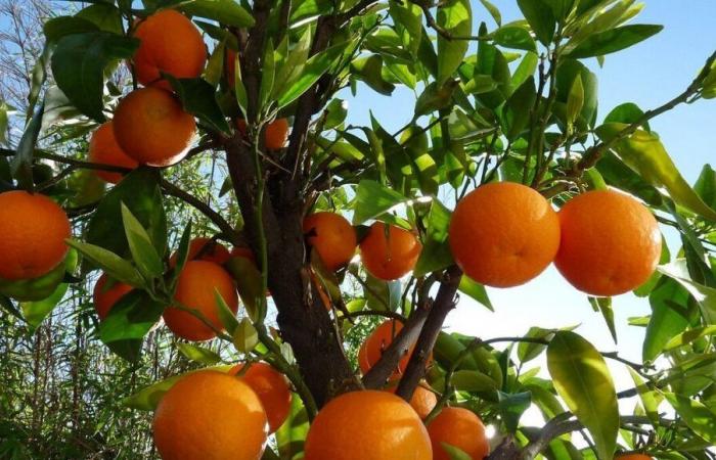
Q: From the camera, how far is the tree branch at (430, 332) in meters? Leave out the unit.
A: 0.818
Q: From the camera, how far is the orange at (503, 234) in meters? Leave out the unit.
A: 0.699
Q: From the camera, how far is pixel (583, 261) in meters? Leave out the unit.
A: 0.719
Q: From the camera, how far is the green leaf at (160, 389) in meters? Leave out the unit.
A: 0.823
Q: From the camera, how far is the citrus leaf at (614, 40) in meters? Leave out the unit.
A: 0.781
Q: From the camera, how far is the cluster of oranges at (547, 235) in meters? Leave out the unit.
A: 0.711
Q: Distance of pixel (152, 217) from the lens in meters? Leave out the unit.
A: 0.782
